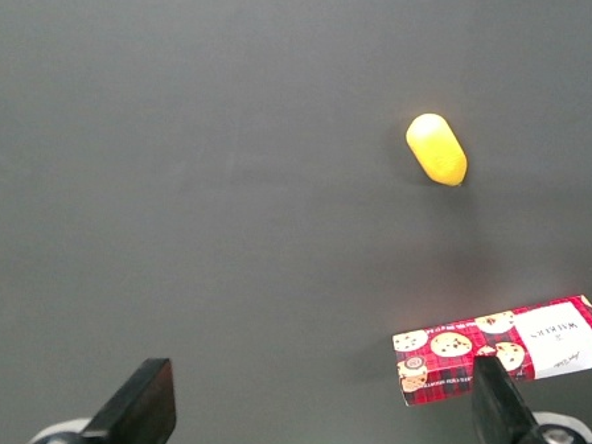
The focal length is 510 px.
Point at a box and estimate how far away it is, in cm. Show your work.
Location: (554, 338)
Opposite edges: (497, 313), (510, 374)
Apparent span = √((510 - 497)² + (374 - 313)²) = 62 px
Actual span ≈ 7.1 cm
Distance from the camera = focal length · actual span / apparent span = 510 · 7.1 / 62 = 58.4 cm
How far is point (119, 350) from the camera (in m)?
0.637
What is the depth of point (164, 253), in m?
0.608
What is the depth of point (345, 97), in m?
0.568
